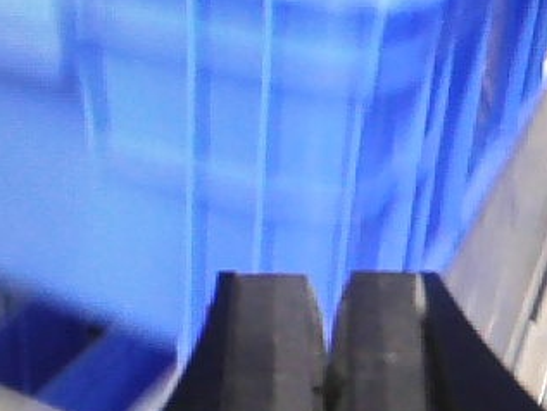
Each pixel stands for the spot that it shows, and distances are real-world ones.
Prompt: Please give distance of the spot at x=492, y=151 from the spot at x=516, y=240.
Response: About 10.0 centimeters.

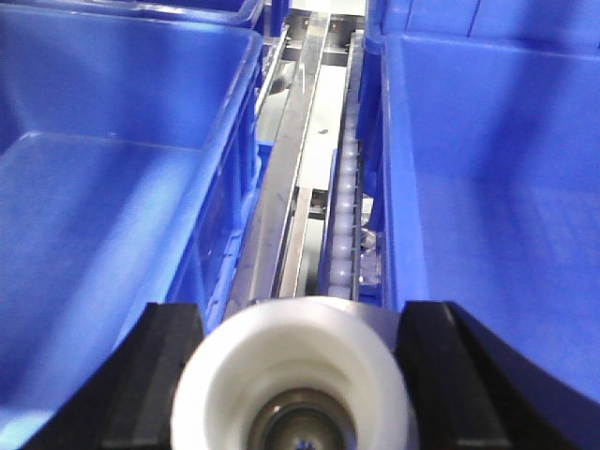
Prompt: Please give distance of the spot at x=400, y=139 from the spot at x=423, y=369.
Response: About 26.8 centimeters.

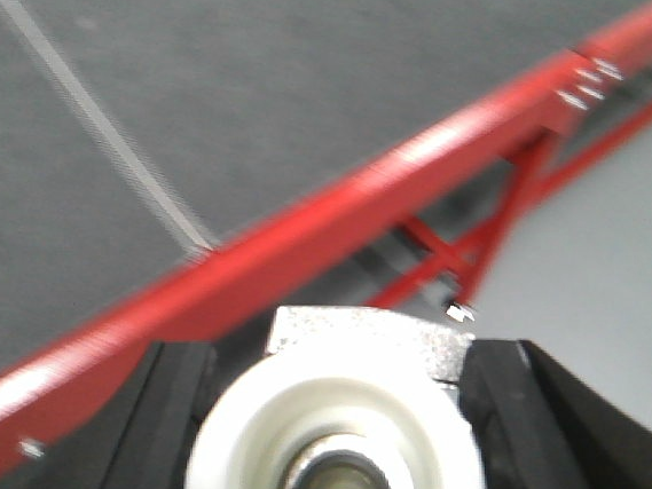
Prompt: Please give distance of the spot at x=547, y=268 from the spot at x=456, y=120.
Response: About 78.5 centimeters.

